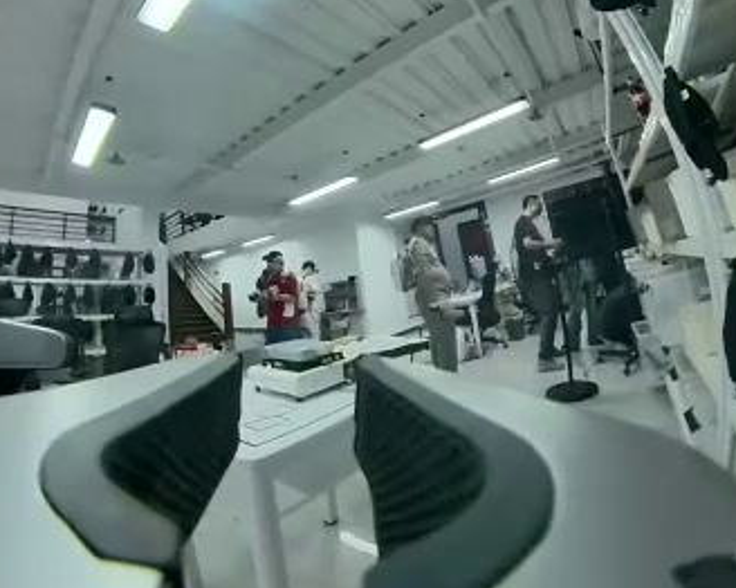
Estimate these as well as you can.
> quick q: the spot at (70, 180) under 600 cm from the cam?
Yes
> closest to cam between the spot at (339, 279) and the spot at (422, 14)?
I'd say the spot at (422, 14).
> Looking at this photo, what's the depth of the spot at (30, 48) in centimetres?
Around 116 cm.
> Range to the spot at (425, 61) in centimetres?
The camera is 252 cm from the spot at (425, 61).
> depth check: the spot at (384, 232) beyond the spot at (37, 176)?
Yes
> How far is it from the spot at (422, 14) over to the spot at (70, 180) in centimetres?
Around 471 cm, point to point.
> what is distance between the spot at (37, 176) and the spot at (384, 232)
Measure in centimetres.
Looks like 547 cm.
